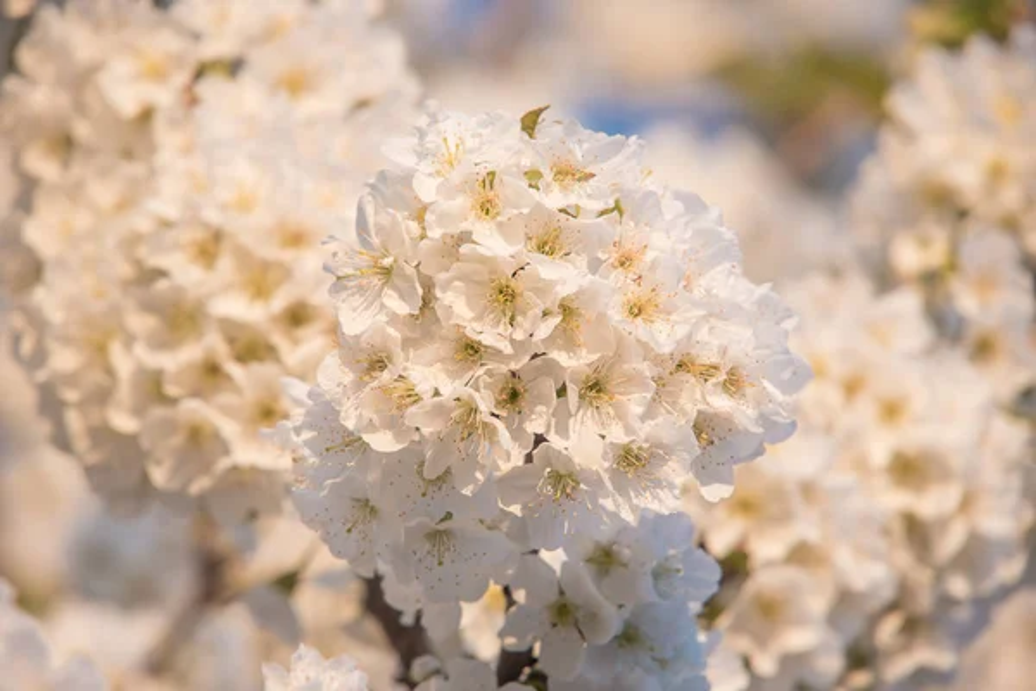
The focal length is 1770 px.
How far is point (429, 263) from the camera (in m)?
0.486
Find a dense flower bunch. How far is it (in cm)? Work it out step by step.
Location: (539, 389)
Edge pixels: (498, 114), (586, 684)
Apparent span = sqrt((586 - 498)^2 + (684 - 114)^2) = 577 px
Real span ≈ 16.0 cm
Depth = focal length * real span / apparent span = 1770 * 16.0 / 577 = 49.1 cm
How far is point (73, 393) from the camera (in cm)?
61.1
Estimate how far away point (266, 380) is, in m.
0.596
